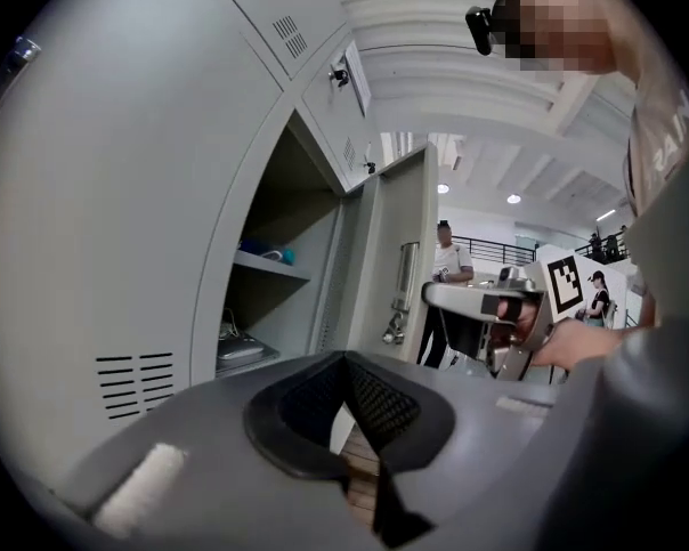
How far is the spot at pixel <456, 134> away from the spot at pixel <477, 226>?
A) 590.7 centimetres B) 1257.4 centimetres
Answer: A)
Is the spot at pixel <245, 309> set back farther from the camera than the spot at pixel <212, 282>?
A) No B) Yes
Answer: B)
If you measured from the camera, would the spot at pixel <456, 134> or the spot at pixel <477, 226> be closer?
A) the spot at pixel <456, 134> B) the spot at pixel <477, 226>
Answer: A)
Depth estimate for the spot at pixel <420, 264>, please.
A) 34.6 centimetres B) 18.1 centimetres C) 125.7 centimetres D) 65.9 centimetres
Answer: B)
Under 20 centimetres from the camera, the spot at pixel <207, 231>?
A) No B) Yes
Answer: B)
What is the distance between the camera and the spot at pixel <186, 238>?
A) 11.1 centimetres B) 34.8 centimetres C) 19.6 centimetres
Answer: A)
